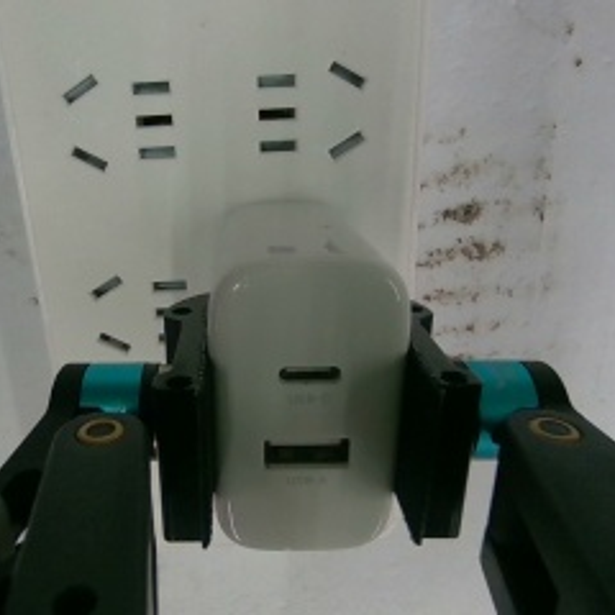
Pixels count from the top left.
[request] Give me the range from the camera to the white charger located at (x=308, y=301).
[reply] approx. 8.1 centimeters
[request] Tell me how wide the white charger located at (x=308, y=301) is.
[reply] approx. 2.8 centimeters
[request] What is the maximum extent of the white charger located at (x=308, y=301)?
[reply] approx. 6.8 centimeters
